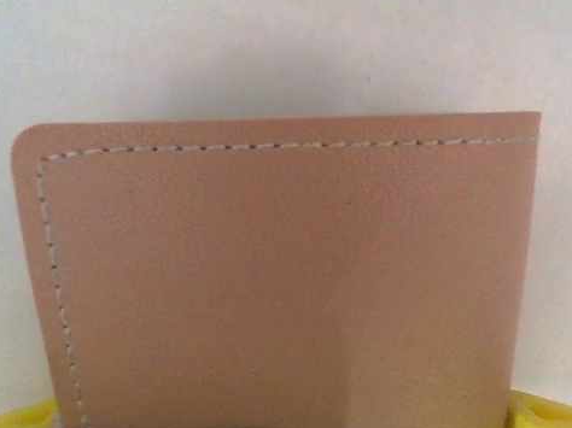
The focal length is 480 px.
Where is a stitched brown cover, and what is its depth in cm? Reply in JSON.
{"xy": [296, 282], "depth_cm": 6.7}
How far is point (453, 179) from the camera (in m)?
0.07
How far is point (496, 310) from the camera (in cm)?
7.2
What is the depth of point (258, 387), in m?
0.07
